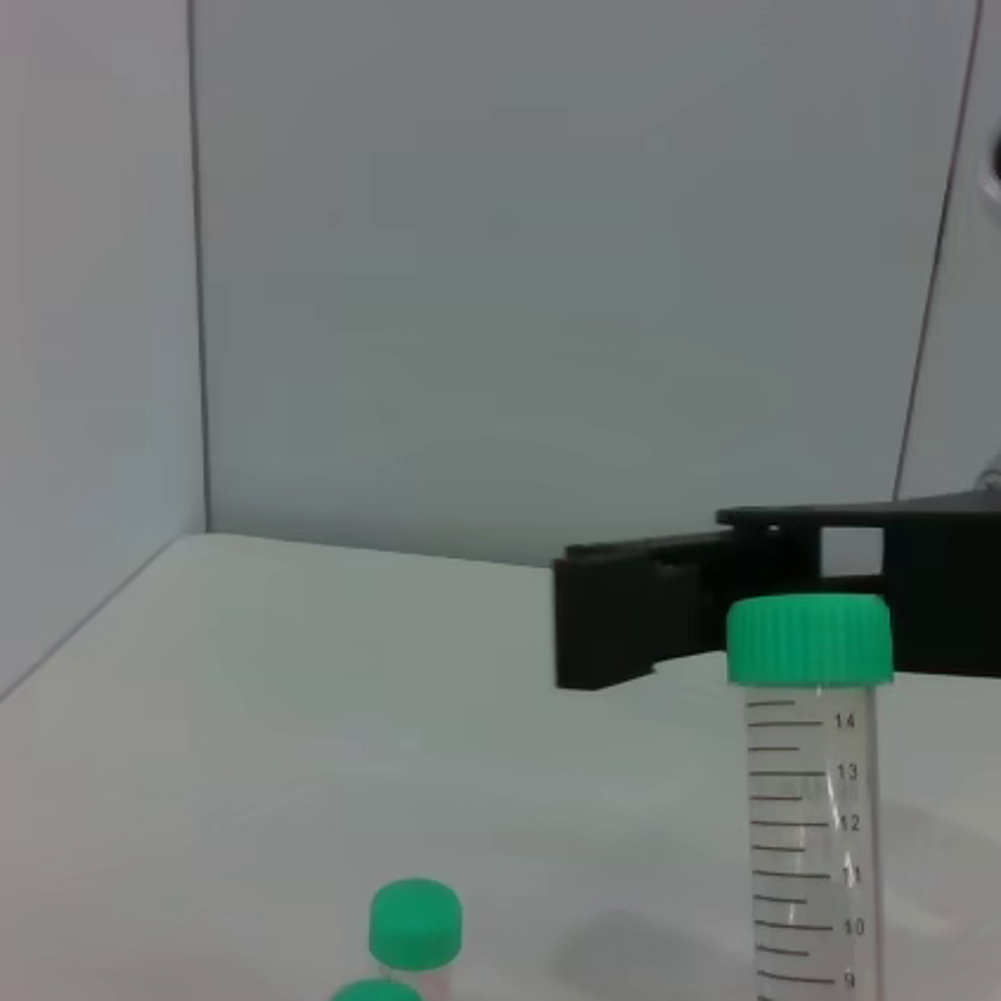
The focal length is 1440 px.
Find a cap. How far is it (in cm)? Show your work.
Location: (415, 912)
Edges: (416, 879), (416, 971)
Size in pixels = 971 - 879 = 92 px
Actual size ≈ 2.1 cm
Distance from the camera = focal length · actual size / size in pixels = 1440 · 2.1 / 92 = 32.9 cm
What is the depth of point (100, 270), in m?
0.660
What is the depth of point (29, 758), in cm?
58.6
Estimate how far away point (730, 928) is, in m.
0.514
